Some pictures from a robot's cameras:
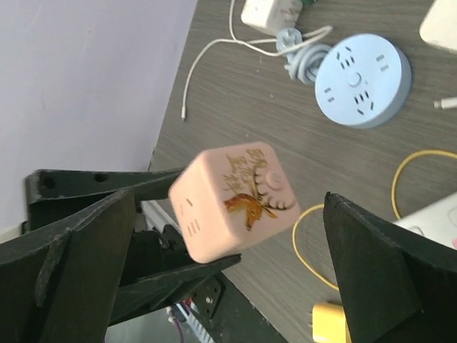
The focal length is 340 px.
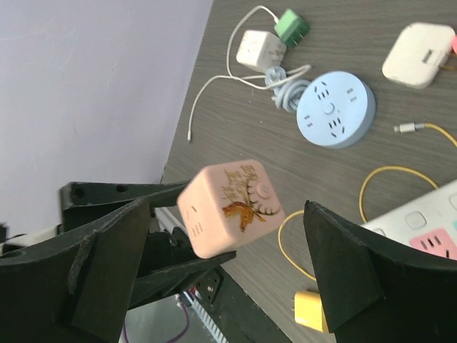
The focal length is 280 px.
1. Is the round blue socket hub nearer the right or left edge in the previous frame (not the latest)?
right
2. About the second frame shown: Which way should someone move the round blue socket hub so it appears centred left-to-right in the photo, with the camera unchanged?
left
